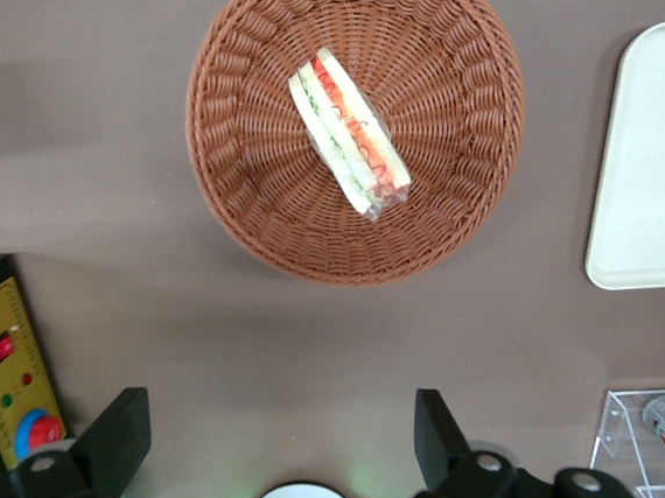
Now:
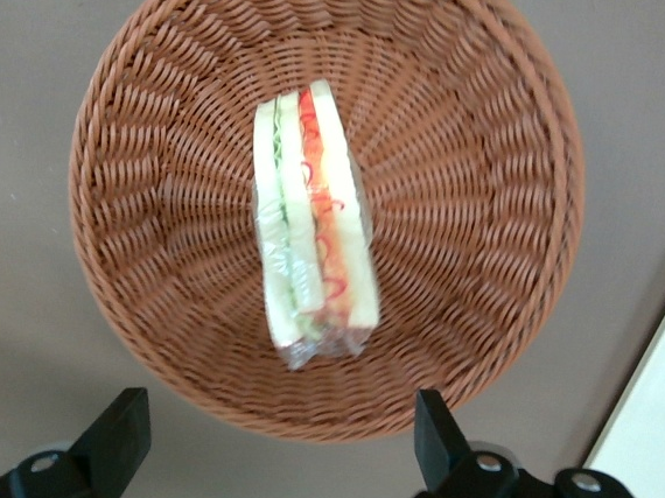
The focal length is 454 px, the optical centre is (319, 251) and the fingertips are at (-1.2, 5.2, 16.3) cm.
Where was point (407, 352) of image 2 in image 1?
[441, 202]
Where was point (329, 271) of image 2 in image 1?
[373, 163]
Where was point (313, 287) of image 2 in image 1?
[368, 174]
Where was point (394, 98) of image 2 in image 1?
[372, 39]
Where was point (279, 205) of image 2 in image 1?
[329, 138]
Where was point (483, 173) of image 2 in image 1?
[449, 64]
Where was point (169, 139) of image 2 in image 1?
[238, 124]
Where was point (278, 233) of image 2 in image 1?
[336, 154]
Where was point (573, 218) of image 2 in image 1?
[514, 73]
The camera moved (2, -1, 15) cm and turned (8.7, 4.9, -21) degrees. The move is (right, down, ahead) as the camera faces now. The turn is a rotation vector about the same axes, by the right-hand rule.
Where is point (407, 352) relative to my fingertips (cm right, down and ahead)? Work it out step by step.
Same point in image 1: (441, 202)
Lens distortion: small
With the camera's turn undone = (441, 202) rotated by (-8.7, -4.9, 21) degrees = (398, 309)
Shift in y = 309 - 352 = -43 px
Pixels from centre = 309 - 251 = 58 px
Depth = (focal length × move down - pixels from centre × move ahead) / shift = (454 × (-1) - 58 × 15) / (-43) = (-454 - 870) / (-43) = -1324 / (-43) = 30.8 cm
Right of the camera = (x - centre x) × depth / focal length = (407 - 319) × 30.8 / 454 = 6.0 cm
Down from the camera = (y - centre y) × depth / focal length = (352 - 251) × 30.8 / 454 = 6.9 cm
Offset = (right, down, depth) - fingertips = (6.0, 6.9, 30.8) - (-1.2, 5.2, 16.3) = (7.2, 1.7, 14.5) cm
If I closed now, would that point be between the fingertips? no
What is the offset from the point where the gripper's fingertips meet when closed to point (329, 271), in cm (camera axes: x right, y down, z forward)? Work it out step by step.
Same point in image 1: (373, 163)
Lens distortion: small
With the camera's turn undone = (373, 163) rotated by (-8.7, -4.9, 21) degrees = (349, 250)
Shift in y = 250 - 271 = -21 px
Pixels from centre = 250 - 251 = -1 px
Depth = (focal length × move down - pixels from centre × move ahead) / shift = (454 × (-1) - (-1) × 15) / (-21) = (-454 - (-15)) / (-21) = -439 / (-21) = 20.9 cm
Right of the camera = (x - centre x) × depth / focal length = (329 - 319) × 20.9 / 454 = 0.5 cm
Down from the camera = (y - centre y) × depth / focal length = (271 - 251) × 20.9 / 454 = 0.9 cm
Offset = (right, down, depth) - fingertips = (0.5, 0.9, 20.9) - (-1.2, 5.2, 16.3) = (1.7, -4.3, 4.6) cm
If I closed now, would that point be between the fingertips? no
